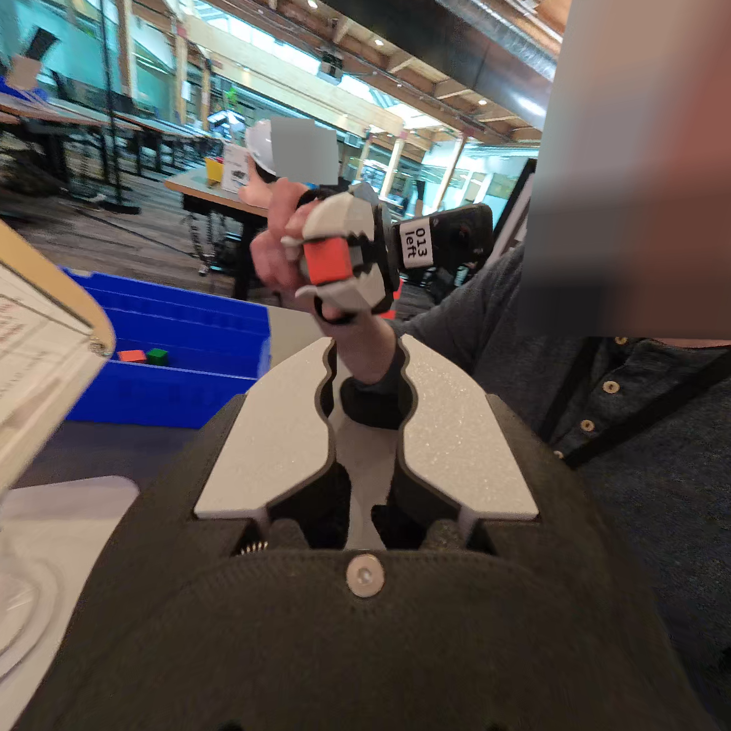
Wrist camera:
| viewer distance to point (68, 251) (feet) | 7 |
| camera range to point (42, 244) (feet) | 7 |
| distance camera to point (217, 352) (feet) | 2 |
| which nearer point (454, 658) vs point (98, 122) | point (454, 658) |
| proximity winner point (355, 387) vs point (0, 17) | point (355, 387) |
